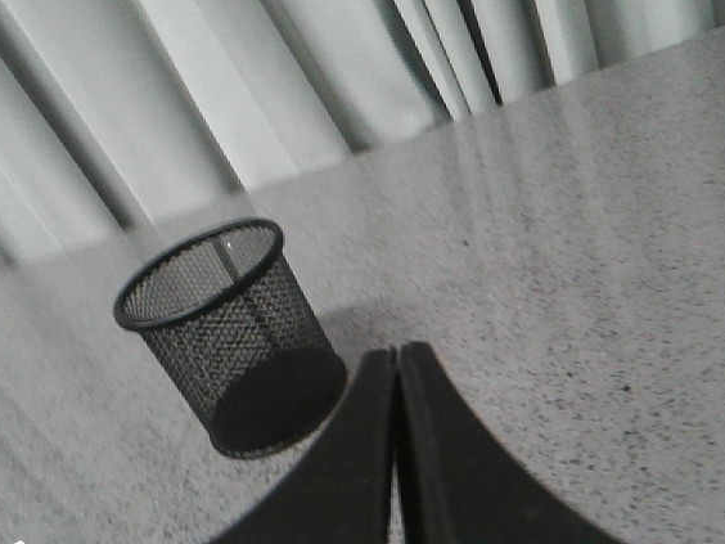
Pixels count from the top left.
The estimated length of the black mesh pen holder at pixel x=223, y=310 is 13 cm.
